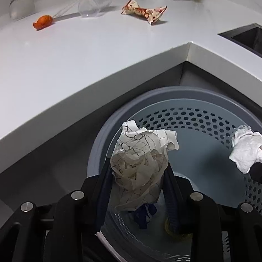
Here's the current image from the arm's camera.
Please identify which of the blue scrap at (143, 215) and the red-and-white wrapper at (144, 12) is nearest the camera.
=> the red-and-white wrapper
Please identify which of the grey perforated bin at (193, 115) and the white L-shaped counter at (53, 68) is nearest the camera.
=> the white L-shaped counter
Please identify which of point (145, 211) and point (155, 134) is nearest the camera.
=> point (155, 134)
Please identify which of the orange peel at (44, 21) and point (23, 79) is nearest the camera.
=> point (23, 79)
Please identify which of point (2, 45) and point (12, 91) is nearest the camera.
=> point (12, 91)
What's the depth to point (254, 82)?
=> 18.5 cm
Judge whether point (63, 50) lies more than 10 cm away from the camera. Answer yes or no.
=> yes
